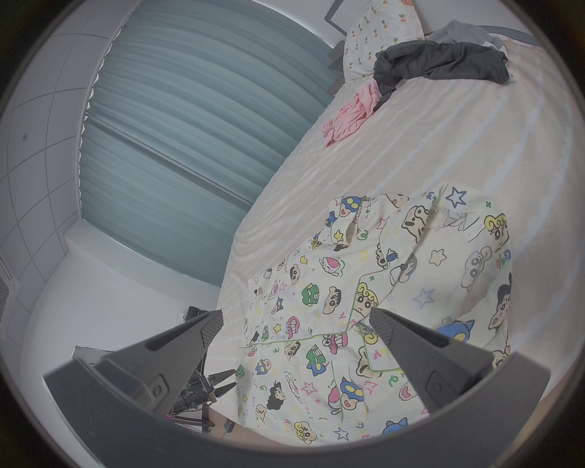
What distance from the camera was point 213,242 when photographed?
1846 millimetres

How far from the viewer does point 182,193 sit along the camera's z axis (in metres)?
1.423

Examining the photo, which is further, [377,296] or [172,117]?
[172,117]

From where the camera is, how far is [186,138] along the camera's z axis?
3.763 feet

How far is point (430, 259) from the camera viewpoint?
0.149 m

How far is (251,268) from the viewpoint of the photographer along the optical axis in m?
0.695

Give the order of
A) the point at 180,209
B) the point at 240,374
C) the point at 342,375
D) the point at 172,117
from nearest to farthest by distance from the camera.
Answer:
the point at 342,375, the point at 240,374, the point at 172,117, the point at 180,209

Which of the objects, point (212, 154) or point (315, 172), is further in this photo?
point (212, 154)

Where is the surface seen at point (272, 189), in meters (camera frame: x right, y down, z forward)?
(-0.131, -0.300, 1.033)

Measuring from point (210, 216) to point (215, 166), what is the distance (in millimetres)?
561

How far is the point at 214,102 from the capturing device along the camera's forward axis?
101.5cm

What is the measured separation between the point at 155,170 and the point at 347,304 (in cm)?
195.0

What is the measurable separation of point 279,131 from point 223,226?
1177mm

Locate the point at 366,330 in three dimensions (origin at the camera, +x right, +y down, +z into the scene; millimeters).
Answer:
(97, 126, 176)

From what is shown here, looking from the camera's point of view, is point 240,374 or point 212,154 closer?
point 240,374

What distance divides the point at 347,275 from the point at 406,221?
12.6 centimetres

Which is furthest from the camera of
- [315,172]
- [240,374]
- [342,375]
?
[315,172]

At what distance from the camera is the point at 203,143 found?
120.3cm

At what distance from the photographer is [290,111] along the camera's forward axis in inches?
45.42

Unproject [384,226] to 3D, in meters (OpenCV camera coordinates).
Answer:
(0.137, -0.011, 0.214)

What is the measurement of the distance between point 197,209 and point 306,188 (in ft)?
4.837

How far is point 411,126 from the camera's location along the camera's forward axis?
251 mm

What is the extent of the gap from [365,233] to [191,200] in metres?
1.764
